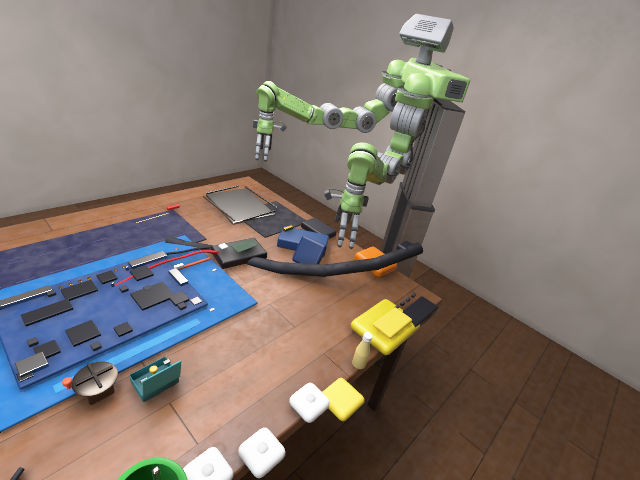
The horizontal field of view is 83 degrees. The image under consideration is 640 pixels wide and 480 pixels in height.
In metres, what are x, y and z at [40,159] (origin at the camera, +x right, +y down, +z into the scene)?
(-2.091, -0.602, 2.719)

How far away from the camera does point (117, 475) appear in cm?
79.5

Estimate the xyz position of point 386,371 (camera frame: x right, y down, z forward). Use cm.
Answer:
(31.5, 62.3, 172.2)

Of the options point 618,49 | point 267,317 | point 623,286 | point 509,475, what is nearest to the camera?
point 267,317

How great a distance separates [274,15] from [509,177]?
8.726 ft

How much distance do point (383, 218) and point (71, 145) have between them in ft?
8.54

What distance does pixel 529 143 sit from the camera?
231.6 centimetres

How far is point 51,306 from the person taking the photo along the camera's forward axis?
1.10m

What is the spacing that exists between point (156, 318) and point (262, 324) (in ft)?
1.09

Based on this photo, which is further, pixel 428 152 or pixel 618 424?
pixel 618 424

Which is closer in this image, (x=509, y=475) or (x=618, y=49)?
(x=509, y=475)

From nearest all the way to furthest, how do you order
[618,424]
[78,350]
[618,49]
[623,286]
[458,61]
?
[78,350] < [618,49] < [618,424] < [623,286] < [458,61]

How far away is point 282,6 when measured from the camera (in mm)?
3400

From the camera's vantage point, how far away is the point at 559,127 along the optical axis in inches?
85.90

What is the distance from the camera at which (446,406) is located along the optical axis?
1971 mm

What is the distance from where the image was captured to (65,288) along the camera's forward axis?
46.11 inches

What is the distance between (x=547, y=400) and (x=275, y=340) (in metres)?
1.84

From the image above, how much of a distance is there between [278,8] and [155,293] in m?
3.25

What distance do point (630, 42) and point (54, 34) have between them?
3444mm

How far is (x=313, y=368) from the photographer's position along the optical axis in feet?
3.65

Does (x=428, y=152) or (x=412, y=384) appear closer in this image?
(x=428, y=152)

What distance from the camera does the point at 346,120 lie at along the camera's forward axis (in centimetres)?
166.3

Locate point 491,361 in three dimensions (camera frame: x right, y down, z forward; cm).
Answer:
(108.6, 77.0, 230.2)
